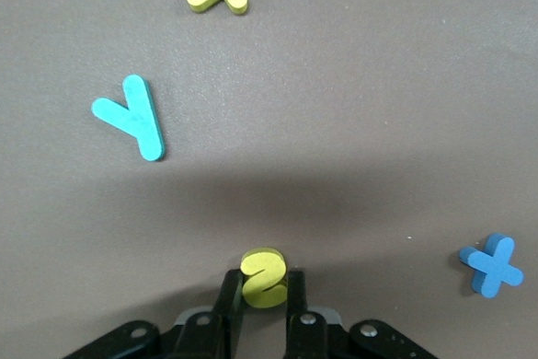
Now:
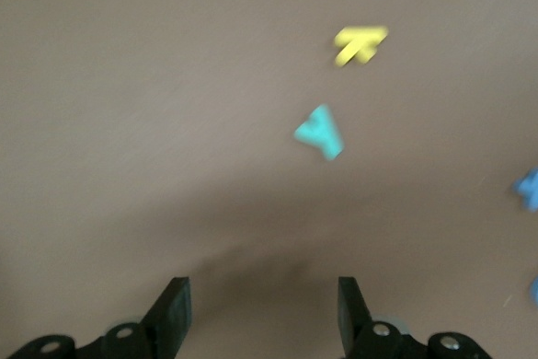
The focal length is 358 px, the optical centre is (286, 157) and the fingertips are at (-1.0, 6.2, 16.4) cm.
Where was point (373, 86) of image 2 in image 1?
[249, 55]
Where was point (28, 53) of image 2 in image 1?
out of view
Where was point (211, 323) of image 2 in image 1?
out of view
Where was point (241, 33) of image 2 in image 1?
out of view
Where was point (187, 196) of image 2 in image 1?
out of view
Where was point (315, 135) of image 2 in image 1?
[125, 118]
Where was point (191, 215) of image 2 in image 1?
out of view
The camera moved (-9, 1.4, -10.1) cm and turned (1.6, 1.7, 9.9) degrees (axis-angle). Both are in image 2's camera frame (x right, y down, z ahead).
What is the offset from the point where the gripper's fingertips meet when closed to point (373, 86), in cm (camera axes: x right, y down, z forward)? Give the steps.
Match in image 1: (249, 55)
Lens distortion: small
Without the rotation = (249, 55) rotated by (-1.6, -1.7, -9.9) degrees = (222, 74)
Parallax in x = 222 − 373 = -151 px
Pixels from centre = 222 − 286 = -64 px
Depth = (focal length × move right − pixels from centre × move ahead) / parallax = (358 × (-9) − (-64) × (-10.1)) / (-151) = (-3222 − 646.4) / (-151) = -3868.4 / (-151) = 25.6 cm
Right of the camera = (x − centre x) × depth / focal length = (373 − 286) × 25.6 / 358 = 6.2 cm
Down from the camera = (y − centre y) × depth / focal length = (86 − 157) × 25.6 / 358 = -5.1 cm
From the fingertips = (right, down, depth) − fingertips = (6.2, -5.1, 25.6) − (-1.0, 6.2, 16.4) = (7.2, -11.3, 9.2) cm
Would the fingertips close on that exact spot? no
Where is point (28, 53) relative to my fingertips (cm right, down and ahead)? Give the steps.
Match in image 1: out of view, so can't triangulate
Depth by eye ≈ 21.6 cm
Right of the camera ≈ -15.8 cm
Down from the camera ≈ -6.4 cm
From the fingertips = (right, down, depth) − fingertips = (-15.8, -6.4, 21.6) − (-1.0, 6.2, 16.4) = (-14.8, -12.6, 5.2) cm
Would the fingertips close on that exact spot? no
